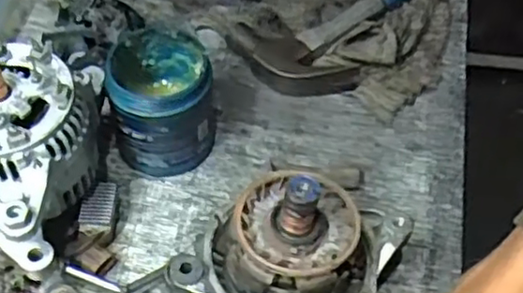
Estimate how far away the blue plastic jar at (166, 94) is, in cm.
61.6
